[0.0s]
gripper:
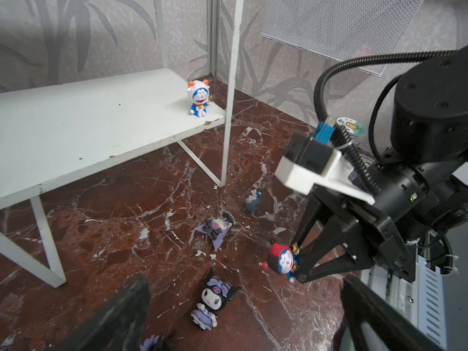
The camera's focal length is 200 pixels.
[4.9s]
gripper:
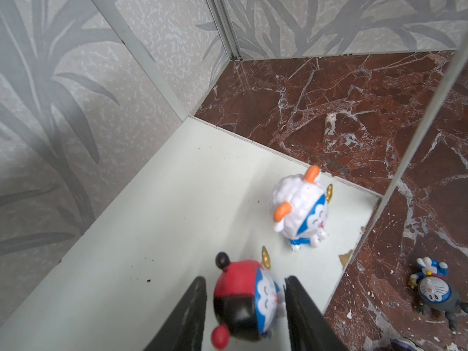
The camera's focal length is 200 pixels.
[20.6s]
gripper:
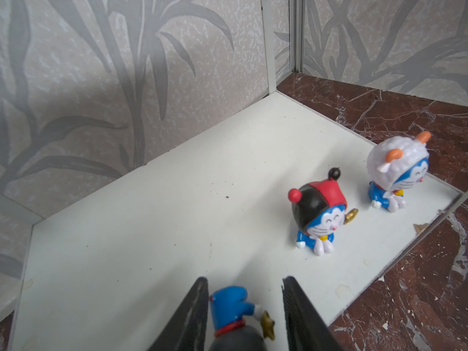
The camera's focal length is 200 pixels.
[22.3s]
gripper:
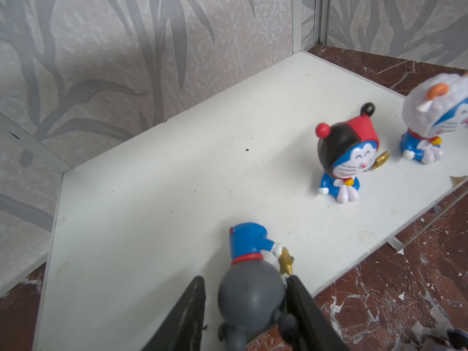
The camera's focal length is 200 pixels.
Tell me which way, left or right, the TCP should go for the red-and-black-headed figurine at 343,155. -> right
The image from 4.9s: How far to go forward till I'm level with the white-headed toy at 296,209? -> approx. 1.1 cm
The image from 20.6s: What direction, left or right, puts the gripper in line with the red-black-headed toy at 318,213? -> right
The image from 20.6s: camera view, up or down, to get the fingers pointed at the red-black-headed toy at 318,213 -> up
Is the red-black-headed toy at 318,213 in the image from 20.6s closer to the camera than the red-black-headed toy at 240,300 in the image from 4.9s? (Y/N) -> N
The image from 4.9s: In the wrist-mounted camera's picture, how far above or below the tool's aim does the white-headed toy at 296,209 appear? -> up: 3.5 cm
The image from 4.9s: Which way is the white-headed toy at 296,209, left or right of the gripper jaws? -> right
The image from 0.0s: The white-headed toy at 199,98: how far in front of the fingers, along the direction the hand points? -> approx. 23.6 cm
